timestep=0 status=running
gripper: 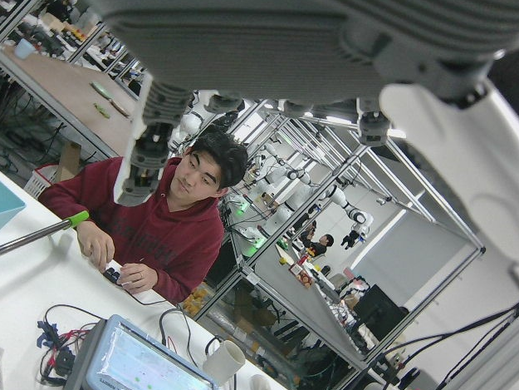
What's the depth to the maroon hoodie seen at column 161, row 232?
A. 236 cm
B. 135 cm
B

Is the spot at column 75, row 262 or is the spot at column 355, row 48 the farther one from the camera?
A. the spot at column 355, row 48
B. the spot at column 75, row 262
B

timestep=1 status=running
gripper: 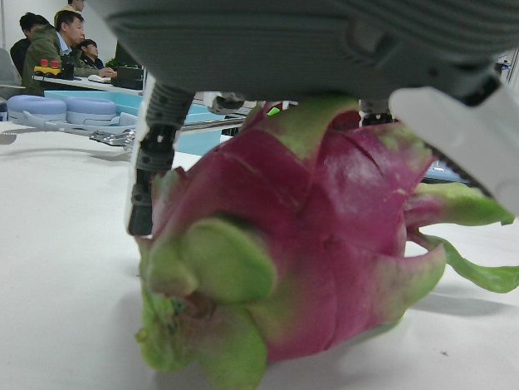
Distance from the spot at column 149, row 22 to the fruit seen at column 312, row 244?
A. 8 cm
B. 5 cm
A

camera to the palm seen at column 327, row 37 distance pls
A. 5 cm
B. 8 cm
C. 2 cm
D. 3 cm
B

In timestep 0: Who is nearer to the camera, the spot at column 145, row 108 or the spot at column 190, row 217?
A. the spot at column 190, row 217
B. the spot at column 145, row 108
B

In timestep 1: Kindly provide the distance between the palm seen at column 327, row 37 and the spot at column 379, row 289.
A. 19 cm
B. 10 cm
B

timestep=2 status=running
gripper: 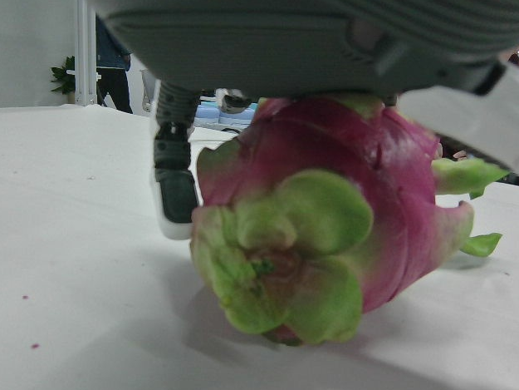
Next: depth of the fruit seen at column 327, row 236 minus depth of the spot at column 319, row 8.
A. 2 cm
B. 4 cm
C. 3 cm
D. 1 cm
B

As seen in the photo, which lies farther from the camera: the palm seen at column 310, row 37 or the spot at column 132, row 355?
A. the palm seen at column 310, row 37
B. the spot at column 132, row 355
B

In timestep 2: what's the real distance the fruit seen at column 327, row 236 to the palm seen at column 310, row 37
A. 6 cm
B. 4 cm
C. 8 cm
A

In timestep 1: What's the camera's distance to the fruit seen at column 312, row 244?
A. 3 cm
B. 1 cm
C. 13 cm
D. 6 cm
C

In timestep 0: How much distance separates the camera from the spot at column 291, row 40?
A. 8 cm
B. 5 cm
A

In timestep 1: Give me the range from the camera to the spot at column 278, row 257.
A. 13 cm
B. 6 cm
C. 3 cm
A

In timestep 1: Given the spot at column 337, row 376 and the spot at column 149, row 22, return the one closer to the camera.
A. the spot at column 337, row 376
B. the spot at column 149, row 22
B

